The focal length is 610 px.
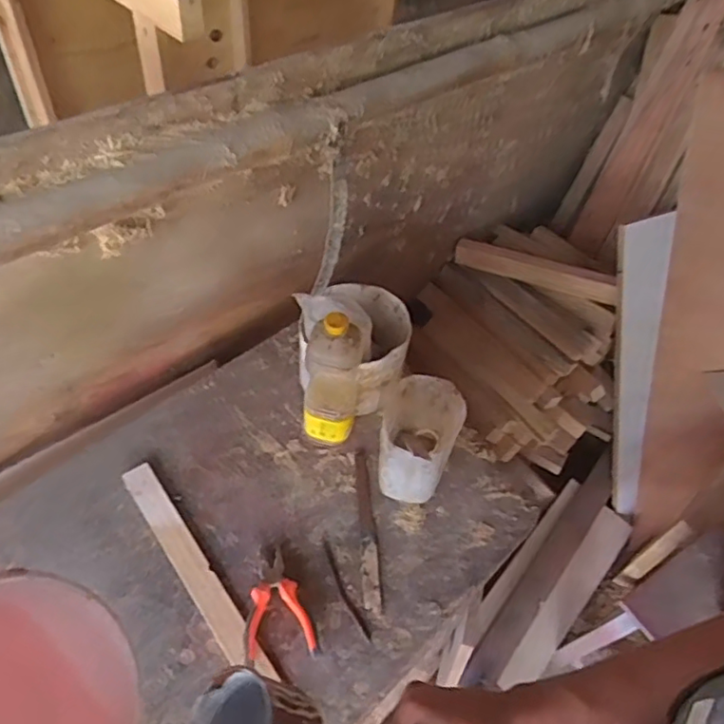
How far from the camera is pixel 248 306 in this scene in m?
1.13

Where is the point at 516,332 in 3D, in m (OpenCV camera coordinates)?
(0.383, -0.074, 1.516)

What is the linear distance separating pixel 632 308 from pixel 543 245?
11.54 inches

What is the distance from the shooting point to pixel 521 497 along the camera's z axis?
0.94 meters

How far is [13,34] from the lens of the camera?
135.7cm

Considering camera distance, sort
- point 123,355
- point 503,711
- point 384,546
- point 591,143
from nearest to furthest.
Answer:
point 503,711
point 384,546
point 123,355
point 591,143

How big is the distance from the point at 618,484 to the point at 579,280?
23.40 inches

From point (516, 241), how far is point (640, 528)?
0.86 metres

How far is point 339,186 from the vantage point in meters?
0.94

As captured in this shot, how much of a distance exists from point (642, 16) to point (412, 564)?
3.868 ft

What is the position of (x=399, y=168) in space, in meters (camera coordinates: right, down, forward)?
(0.072, -0.369, 1.166)

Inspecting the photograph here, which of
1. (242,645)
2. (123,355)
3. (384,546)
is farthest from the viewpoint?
(123,355)

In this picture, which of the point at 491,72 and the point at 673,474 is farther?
the point at 673,474

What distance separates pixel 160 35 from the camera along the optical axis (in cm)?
89.5

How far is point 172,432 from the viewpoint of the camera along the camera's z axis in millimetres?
970

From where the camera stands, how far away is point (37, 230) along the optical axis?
651 millimetres

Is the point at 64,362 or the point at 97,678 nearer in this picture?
the point at 97,678

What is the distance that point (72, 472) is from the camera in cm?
90.3

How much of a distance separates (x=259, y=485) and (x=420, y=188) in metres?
0.70

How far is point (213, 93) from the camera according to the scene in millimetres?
753

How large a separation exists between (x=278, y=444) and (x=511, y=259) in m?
0.85

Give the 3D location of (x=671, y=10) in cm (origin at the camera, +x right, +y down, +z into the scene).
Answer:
(64.7, -73.4, 127.7)
